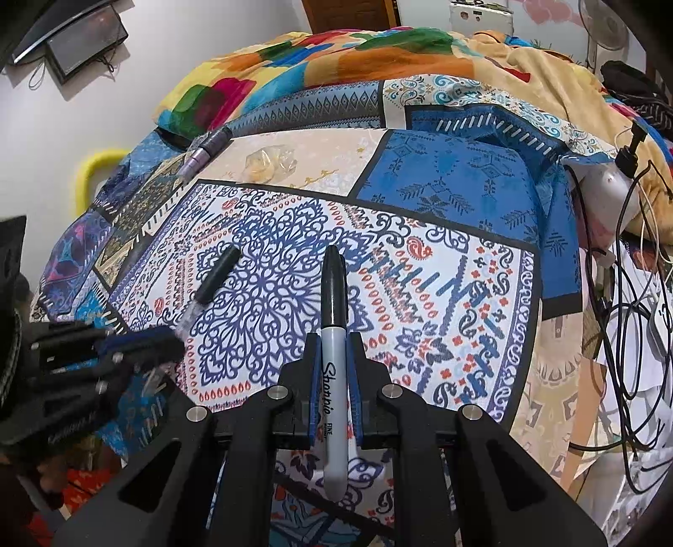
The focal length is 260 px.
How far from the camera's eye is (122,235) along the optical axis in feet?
0.882

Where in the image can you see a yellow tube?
[95,168]

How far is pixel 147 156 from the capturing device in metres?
0.512

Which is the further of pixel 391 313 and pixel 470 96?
pixel 470 96

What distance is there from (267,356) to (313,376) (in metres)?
0.055

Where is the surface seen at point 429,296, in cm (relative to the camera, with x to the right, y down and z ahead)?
(5.2, 0.9, 12.8)

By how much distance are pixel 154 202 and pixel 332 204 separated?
0.861ft

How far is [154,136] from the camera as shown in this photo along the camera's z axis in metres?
0.532

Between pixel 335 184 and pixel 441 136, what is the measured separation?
4.31 inches

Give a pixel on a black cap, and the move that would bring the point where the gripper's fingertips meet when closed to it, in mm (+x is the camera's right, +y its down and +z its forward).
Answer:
(335, 320), offset (2, -17, -8)

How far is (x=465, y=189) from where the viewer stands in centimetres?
15.5

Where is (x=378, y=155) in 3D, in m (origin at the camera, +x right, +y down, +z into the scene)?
(0.041, -0.101, 0.193)

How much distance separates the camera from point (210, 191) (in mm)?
234

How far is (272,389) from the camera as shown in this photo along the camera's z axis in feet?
0.254

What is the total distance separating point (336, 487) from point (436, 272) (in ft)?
0.391

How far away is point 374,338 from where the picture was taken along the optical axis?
0.410ft

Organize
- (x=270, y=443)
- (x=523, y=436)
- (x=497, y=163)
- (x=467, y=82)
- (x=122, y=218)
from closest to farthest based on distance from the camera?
(x=270, y=443) → (x=523, y=436) → (x=497, y=163) → (x=467, y=82) → (x=122, y=218)

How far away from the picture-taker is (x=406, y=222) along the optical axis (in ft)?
0.506

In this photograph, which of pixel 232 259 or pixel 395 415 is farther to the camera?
pixel 232 259
